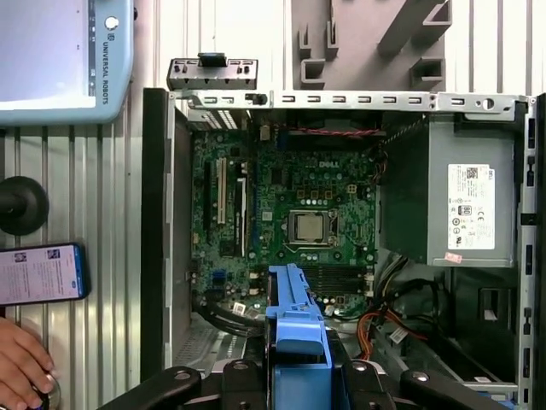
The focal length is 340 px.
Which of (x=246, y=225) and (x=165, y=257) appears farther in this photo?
(x=246, y=225)

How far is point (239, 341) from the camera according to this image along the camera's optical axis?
40.5 centimetres

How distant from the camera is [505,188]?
304 mm

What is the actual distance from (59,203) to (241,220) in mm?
282

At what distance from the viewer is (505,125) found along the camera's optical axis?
11.64 inches

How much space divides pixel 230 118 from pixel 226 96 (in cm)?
6.7

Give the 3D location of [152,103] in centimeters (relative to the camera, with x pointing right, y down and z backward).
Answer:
(-10.6, -9.2, -29.4)

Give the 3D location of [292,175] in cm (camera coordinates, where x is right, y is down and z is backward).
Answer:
(2.5, -4.5, -44.7)

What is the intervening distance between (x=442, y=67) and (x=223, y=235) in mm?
350

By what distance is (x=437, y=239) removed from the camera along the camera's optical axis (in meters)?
0.31

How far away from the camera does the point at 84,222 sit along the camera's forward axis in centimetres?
47.0

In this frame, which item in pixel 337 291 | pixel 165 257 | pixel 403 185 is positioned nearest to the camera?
pixel 165 257

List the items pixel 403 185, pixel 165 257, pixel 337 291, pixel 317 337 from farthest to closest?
pixel 337 291 → pixel 403 185 → pixel 165 257 → pixel 317 337

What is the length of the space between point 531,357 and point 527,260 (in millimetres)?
86

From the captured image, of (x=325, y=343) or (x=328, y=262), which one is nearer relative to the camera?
(x=325, y=343)

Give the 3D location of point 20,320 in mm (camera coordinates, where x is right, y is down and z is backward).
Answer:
(-360, 158, -474)

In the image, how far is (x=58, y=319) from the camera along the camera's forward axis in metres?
0.47

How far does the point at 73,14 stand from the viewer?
0.43 m

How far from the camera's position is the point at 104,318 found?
0.47 m

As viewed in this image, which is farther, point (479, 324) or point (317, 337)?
point (479, 324)

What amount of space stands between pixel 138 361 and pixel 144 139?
1.100ft

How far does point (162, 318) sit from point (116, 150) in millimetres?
274

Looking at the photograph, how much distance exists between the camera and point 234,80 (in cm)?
33.1
